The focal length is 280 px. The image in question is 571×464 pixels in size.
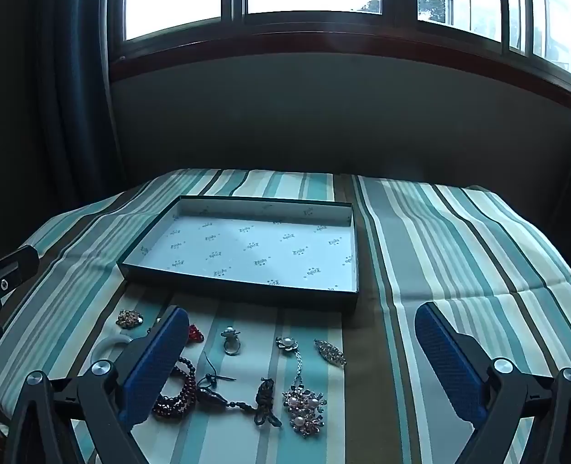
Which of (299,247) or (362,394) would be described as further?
(299,247)

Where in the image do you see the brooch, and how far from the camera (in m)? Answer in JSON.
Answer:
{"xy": [304, 411], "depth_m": 0.206}

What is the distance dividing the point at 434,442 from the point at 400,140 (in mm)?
871

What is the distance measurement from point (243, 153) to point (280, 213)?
53.0 cm

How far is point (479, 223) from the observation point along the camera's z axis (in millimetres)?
462

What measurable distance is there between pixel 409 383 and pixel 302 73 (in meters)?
0.846

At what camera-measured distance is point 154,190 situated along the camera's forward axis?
0.673m

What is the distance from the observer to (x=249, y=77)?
79.9cm

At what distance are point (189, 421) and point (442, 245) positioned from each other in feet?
1.424

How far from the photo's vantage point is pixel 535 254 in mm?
364

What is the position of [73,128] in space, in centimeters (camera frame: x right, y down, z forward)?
(-71.8, -34.2, 69.2)

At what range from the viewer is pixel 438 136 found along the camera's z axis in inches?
31.67

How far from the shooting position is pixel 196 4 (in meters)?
0.749

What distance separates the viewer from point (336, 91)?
0.788 metres

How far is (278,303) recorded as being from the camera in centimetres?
32.4

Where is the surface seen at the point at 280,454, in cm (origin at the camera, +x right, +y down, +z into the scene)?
(-0.7, 18.7, 18.1)

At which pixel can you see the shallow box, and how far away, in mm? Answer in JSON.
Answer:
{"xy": [248, 290], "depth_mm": 318}

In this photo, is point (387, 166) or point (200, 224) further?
point (387, 166)

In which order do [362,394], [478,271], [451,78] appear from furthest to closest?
[451,78] > [478,271] > [362,394]

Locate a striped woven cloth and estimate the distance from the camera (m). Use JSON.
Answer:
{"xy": [458, 244], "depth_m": 0.409}
